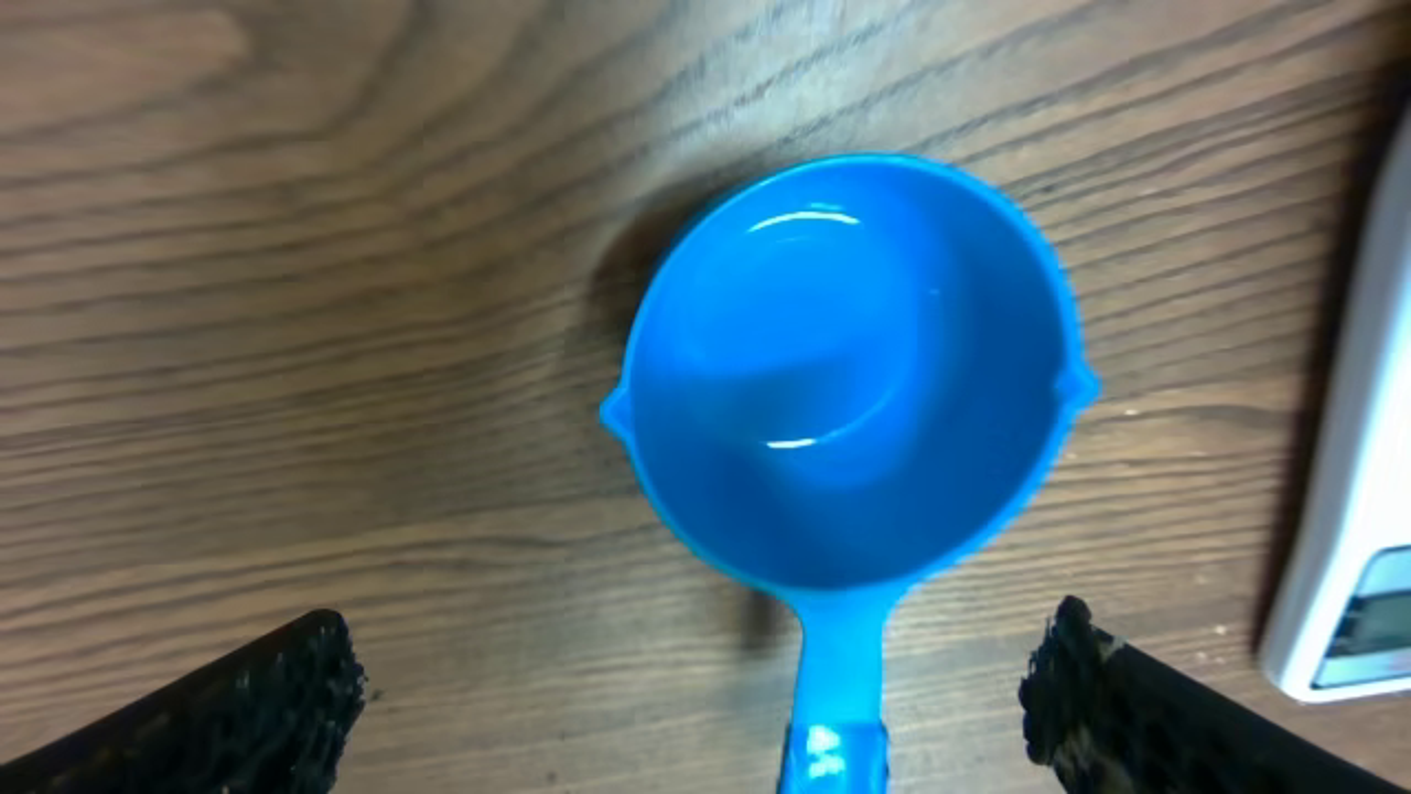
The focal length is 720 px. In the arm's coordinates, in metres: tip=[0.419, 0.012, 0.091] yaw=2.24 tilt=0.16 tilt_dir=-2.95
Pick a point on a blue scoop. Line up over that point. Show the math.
Blue scoop: at (854, 389)
Going straight down, the gripper lands at: (683, 478)
Gap right in the picture ≈ 0.045 m
Gap up in the picture ≈ 0.008 m
Picture right, in the arm's axes = (cos(yaw), sin(yaw)) = (cos(2.24), sin(2.24)) = (-0.620, 0.784)
Picture up, in the arm's axes = (-sin(yaw), cos(yaw)) = (-0.784, -0.620)
Move = gap right · picture right + gap up · picture up = 0.045 · (-0.620, 0.784) + 0.008 · (-0.784, -0.620) = (-0.034, 0.030) m
Target = tip + move = (0.419, 0.012) + (-0.034, 0.030) = (0.385, 0.042) m
Distance to move = √((-0.034)² + 0.030²) = 0.045 m
Lined up before moving (within 0.02 m)? 0.045 ≥ 0.02, so no
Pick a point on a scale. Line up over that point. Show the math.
Scale: at (1334, 653)
Going straight down, the gripper lands at: (683, 478)
Gap right in the picture ≈ 0.191 m
Gap up in the picture ≈ -0.072 m
Picture right, in the arm's axes = (cos(yaw), sin(yaw)) = (cos(2.24), sin(2.24)) = (-0.620, 0.784)
Picture up, in the arm's axes = (-sin(yaw), cos(yaw)) = (-0.784, -0.620)
Move = gap right · picture right + gap up · picture up = 0.191 · (-0.620, 0.784) + (-0.072) · (-0.784, -0.620) = (-0.062, 0.194) m
Target = tip + move = (0.419, 0.012) + (-0.062, 0.194) = (0.357, 0.206) m
Distance to move = √((-0.062)² + 0.194²) = 0.204 m
Lined up before moving (within 0.02 m)? 0.204 ≥ 0.02, so no
